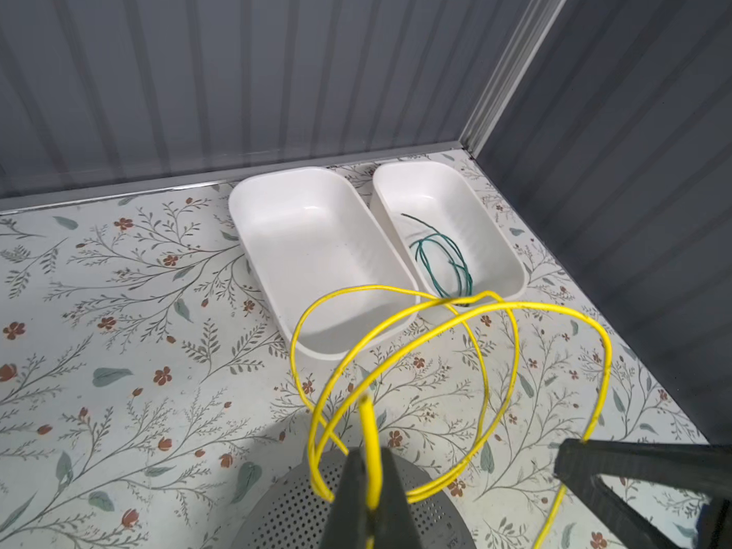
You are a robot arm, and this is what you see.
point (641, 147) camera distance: 51 cm
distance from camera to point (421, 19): 50 cm
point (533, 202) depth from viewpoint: 69 cm
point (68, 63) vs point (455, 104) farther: point (455, 104)
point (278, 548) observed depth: 25 cm
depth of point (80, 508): 28 cm
